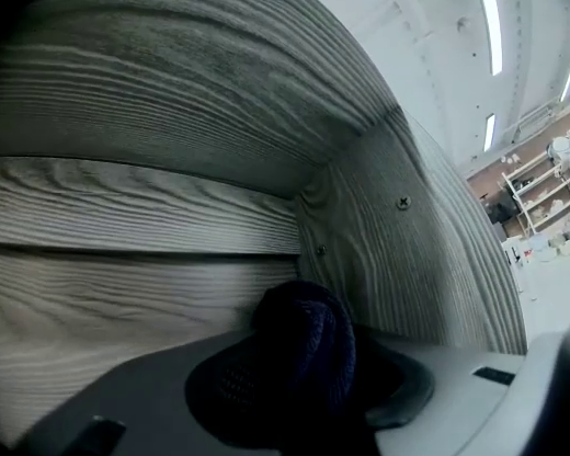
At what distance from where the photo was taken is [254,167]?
0.359ft

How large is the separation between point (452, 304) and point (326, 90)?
0.400 feet

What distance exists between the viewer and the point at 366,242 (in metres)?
0.089

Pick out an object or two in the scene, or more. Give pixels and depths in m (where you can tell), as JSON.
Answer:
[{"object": "side wall", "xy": [420, 244], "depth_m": 0.064}, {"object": "dark blue cloth", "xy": [294, 339]}]

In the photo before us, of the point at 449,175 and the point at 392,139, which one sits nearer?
the point at 449,175

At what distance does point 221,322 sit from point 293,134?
118mm

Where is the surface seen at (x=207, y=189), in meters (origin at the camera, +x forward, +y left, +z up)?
(0.106, 0.051, 0.026)

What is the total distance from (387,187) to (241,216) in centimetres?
9.4

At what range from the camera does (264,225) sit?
124mm

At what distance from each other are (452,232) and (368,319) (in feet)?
0.213

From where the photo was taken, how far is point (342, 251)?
4.01 inches

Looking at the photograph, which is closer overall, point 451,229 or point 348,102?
point 451,229

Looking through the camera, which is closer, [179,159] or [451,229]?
[451,229]

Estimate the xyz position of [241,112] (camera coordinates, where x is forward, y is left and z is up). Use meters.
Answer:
(0.076, 0.023, 0.059)

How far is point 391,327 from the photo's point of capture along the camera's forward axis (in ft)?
0.223

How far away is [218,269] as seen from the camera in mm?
99

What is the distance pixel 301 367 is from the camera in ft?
0.220

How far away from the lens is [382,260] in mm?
80
